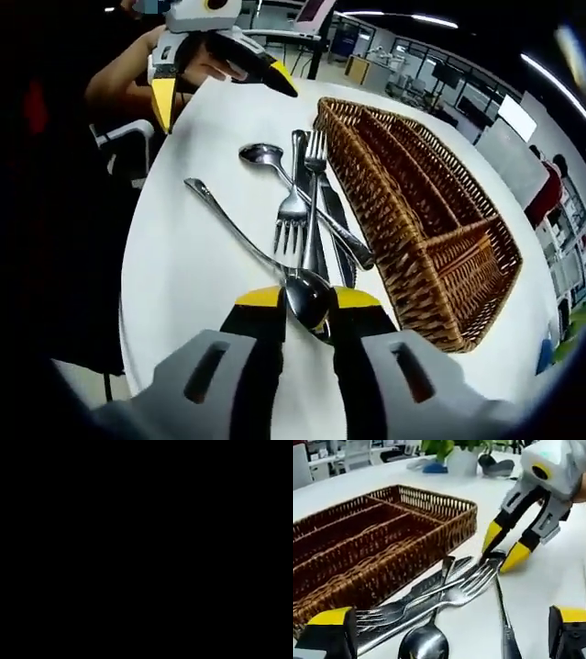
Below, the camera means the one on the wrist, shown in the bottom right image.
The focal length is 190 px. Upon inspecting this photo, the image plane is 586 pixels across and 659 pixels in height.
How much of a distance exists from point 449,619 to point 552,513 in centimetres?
18.3

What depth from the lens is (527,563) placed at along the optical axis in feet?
0.893

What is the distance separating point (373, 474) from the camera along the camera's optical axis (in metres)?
0.869

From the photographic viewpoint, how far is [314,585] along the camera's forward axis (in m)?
0.223

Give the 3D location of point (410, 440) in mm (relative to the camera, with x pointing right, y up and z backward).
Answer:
(-781, 2819, -4349)

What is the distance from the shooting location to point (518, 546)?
0.235 metres

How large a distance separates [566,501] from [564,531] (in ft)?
0.596

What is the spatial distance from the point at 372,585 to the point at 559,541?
1.087 feet

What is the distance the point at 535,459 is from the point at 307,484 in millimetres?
1134

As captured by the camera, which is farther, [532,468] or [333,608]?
[532,468]

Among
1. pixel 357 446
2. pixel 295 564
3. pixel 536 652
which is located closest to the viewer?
pixel 536 652

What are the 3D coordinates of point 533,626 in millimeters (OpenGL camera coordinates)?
(101, -88, -180)

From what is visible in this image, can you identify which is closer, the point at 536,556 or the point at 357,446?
the point at 536,556

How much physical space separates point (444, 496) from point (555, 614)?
0.331 m

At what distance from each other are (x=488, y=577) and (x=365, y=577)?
15.7 cm

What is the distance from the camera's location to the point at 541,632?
0.565ft

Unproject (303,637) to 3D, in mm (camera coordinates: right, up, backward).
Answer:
(-64, -44, -67)

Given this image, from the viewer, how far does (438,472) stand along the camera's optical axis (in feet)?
2.652

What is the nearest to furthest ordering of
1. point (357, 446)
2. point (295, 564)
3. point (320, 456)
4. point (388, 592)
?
point (388, 592)
point (295, 564)
point (357, 446)
point (320, 456)

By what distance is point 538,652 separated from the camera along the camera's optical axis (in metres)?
0.153

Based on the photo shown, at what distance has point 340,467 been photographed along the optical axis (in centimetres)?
229.2

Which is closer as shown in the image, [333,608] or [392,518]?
[333,608]

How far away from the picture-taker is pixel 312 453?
2.998 m
